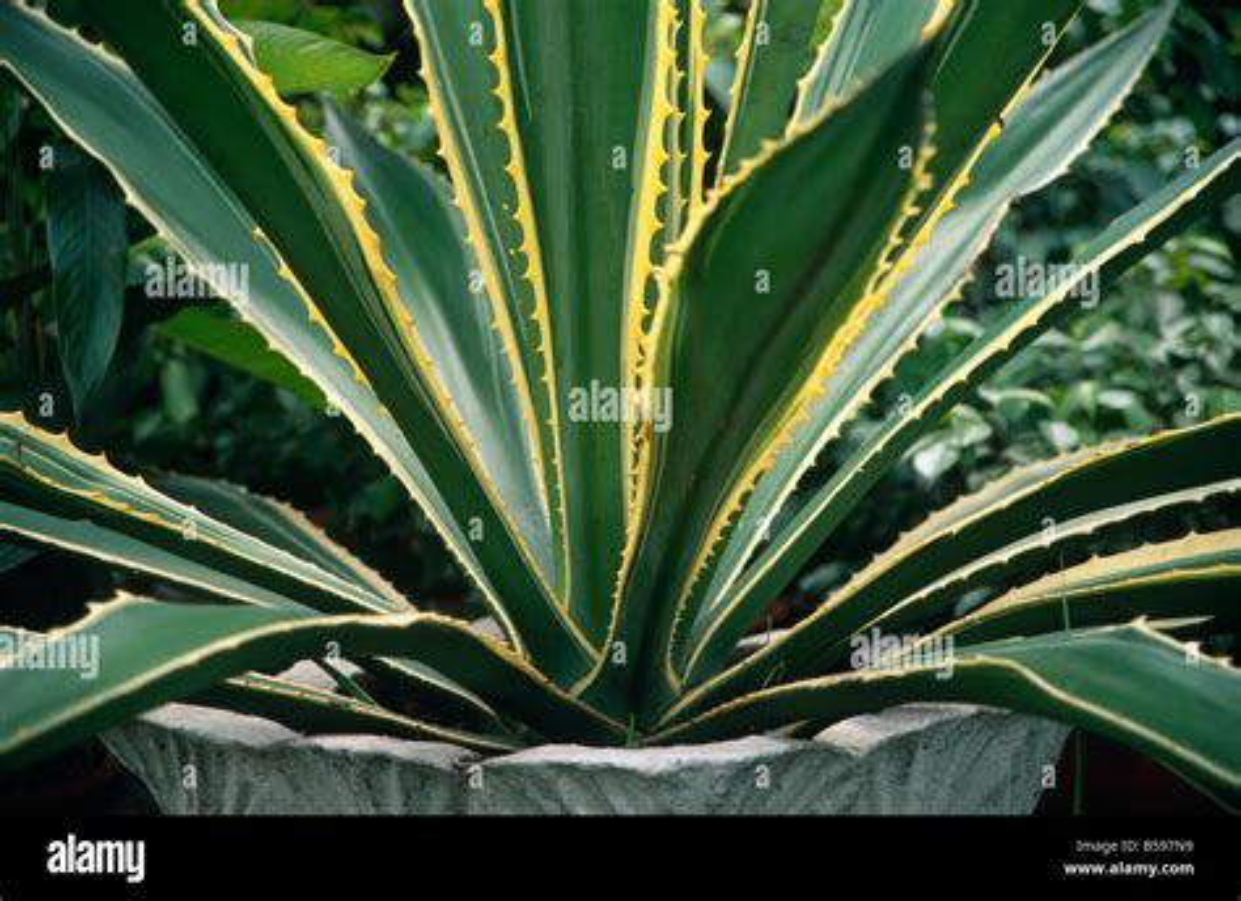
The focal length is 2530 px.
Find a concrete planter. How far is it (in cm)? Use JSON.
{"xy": [600, 776], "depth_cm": 142.4}
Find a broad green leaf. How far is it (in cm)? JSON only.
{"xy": [757, 315], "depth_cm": 137.4}
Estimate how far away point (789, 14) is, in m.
1.82
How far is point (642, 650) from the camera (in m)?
1.62
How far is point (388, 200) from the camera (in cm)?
202.4
